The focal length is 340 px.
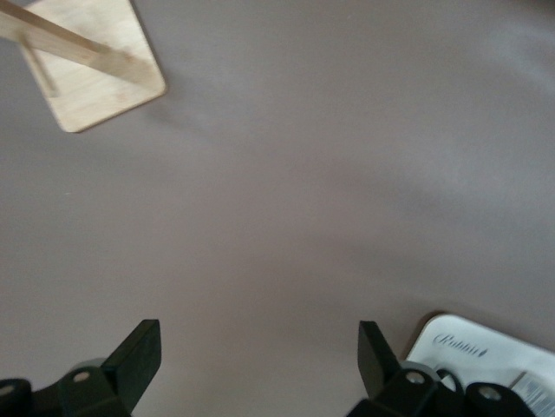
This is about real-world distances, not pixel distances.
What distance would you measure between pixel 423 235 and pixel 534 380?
0.309m

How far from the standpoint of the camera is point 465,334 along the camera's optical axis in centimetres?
52.2

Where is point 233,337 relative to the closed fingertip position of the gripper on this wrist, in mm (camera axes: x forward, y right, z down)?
(376, -65, 139)

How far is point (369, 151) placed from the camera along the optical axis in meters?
0.470

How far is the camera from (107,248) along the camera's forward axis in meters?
0.514

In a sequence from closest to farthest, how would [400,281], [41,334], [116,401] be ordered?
[116,401] < [400,281] < [41,334]

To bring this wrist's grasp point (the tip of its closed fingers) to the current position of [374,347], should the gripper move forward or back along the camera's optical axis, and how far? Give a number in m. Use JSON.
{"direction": "back", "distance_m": 0.041}

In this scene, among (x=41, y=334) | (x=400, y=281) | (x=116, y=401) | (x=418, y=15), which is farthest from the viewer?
(x=41, y=334)

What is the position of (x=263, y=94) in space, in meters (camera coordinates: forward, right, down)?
(0.459, -0.023, -0.161)

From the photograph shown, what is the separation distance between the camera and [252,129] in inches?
18.49

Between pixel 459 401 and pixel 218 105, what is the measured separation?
1.445 ft

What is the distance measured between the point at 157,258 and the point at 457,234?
45.2cm

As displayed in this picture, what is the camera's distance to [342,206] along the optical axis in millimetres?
489

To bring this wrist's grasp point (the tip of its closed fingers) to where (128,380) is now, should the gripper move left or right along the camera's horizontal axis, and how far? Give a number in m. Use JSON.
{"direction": "left", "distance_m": 0.045}

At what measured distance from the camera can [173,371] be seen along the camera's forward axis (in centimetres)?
55.8

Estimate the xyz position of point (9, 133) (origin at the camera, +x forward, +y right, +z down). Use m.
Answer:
(0.481, -0.390, -0.114)

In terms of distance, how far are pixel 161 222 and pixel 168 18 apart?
0.280 metres

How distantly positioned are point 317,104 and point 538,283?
42.7 centimetres

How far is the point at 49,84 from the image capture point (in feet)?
1.499

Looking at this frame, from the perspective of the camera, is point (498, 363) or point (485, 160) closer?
point (485, 160)

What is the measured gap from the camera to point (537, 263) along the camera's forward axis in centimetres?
49.7

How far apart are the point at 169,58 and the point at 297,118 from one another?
7.54 inches

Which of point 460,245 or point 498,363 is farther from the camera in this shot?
point 498,363

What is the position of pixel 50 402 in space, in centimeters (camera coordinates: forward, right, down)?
(10.2, -7.0, 5.8)

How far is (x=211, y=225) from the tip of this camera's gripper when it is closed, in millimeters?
353

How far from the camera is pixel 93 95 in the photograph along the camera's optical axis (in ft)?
1.503
